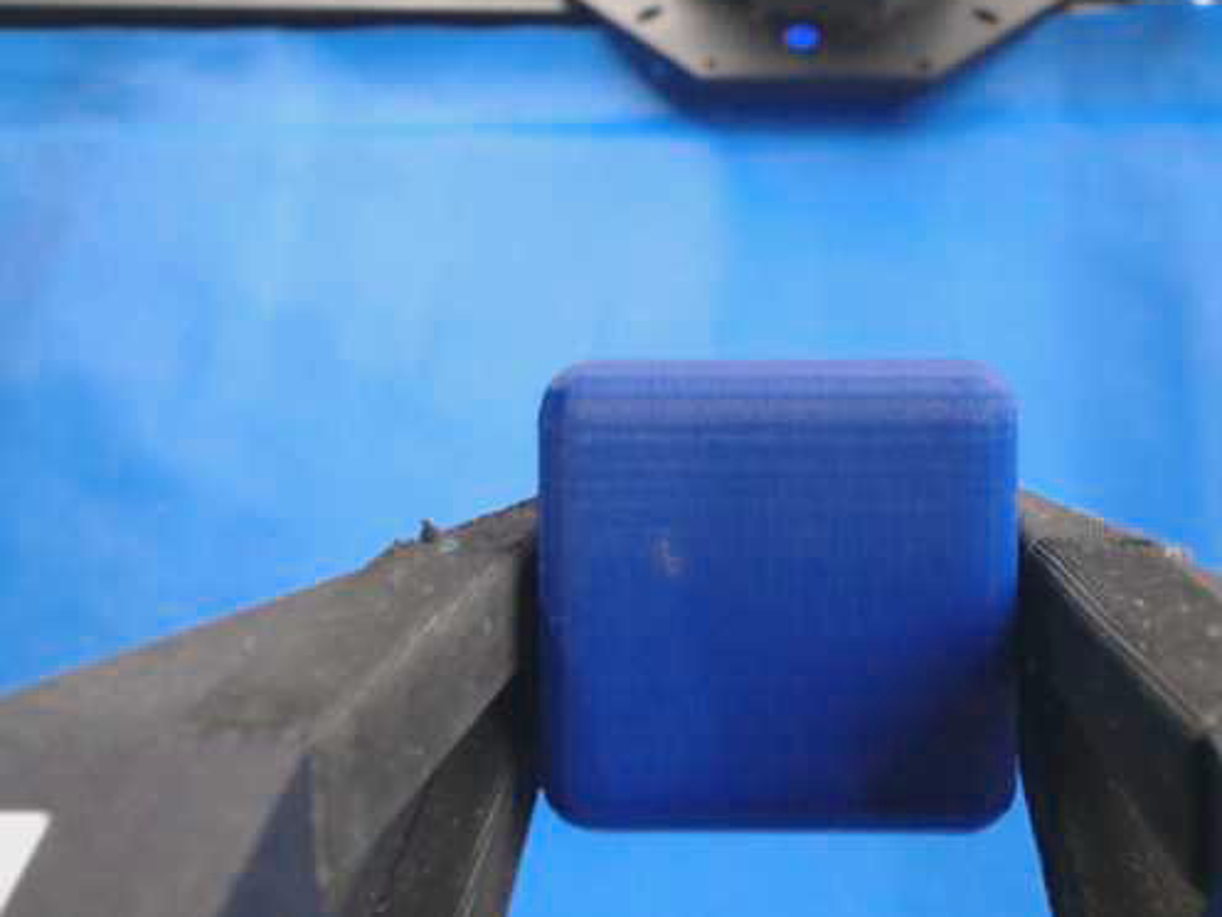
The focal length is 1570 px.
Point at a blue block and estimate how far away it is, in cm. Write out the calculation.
Position in the image: (782, 592)
Edge pixels: (538, 596), (1016, 596)
Apparent size = 1016 - 538 = 478 px
True size ~ 4.2 cm
Distance from the camera = focal length * true size / apparent size = 1570 * 4.2 / 478 = 13.8 cm
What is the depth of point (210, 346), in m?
0.514
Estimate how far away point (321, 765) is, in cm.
9.8
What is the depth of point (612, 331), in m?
0.517
